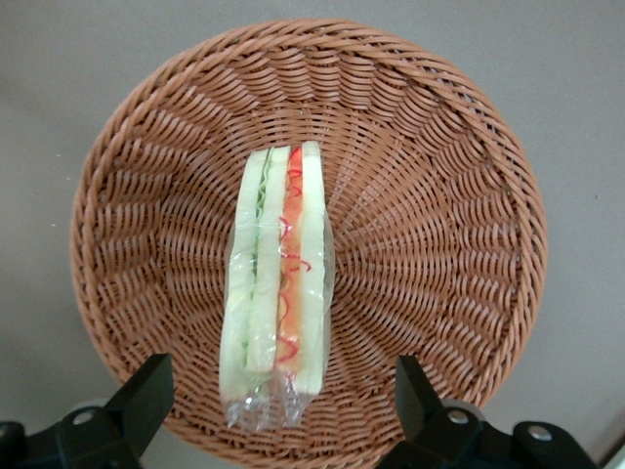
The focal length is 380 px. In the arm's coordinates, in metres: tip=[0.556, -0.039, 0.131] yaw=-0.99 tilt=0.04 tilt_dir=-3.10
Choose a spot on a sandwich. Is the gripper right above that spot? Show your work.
Sandwich: pixel (275, 294)
Going straight down, the gripper lands at: (288, 352)
Error right in the picture ≈ -0.007 m
Error up in the picture ≈ 0.022 m
Picture right, in the arm's axes = (cos(yaw), sin(yaw)) = (cos(-0.99), sin(-0.99)) = (0.549, -0.836)
Picture up, in the arm's axes = (-sin(yaw), cos(yaw)) = (0.836, 0.549)
Move = error right · picture right + error up · picture up = -0.007 · (0.549, -0.836) + 0.022 · (0.836, 0.549) = (0.015, 0.018) m
New position = tip + move = (0.556, -0.039) + (0.015, 0.018) = (0.571, -0.021) m
Distance to move = √(0.015² + 0.018²) = 0.023 m
Lined up (within 0.02 m)? 0.023 ≥ 0.02, so no
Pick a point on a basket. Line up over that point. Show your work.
Basket: pixel (459, 225)
Going straight down, the gripper lands at: (288, 352)
Error right in the picture ≈ 0.114 m
Error up in the picture ≈ 0.040 m
Picture right, in the arm's axes = (cos(yaw), sin(yaw)) = (cos(-0.99), sin(-0.99)) = (0.549, -0.836)
Picture up, in the arm's axes = (-sin(yaw), cos(yaw)) = (0.836, 0.549)
Move = error right · picture right + error up · picture up = 0.114 · (0.549, -0.836) + 0.040 · (0.836, 0.549) = (0.096, -0.073) m
New position = tip + move = (0.556, -0.039) + (0.096, -0.073) = (0.652, -0.112) m
Distance to move = √(0.096² + (-0.073)²) = 0.121 m
Lined up already (within 0.02 m)? 0.121 ≥ 0.02, so no
